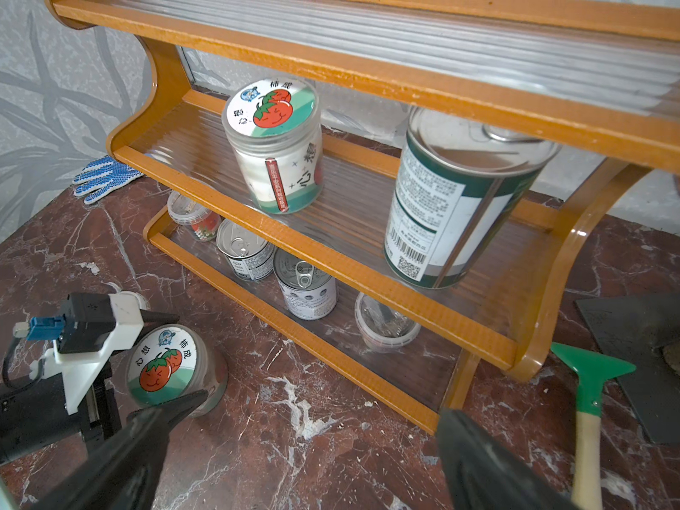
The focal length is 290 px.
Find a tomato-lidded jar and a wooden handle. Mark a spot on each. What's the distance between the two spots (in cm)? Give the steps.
Tomato-lidded jar: at (274, 150), depth ~ 23.0 cm
Wooden handle: at (587, 455), depth ~ 27.2 cm
Gap across the image ~ 39.0 cm
Depth gap = 27.2 - 23.0 = 4.2 cm
Distance = sqrt(gap across the image**2 + depth gap**2) = sqrt(39.0**2 + 4.2**2) = 39.2 cm
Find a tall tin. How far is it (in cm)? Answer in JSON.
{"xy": [454, 194], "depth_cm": 15.1}
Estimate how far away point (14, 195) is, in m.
0.593
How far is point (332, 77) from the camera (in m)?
0.161
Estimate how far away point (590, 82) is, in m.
0.134
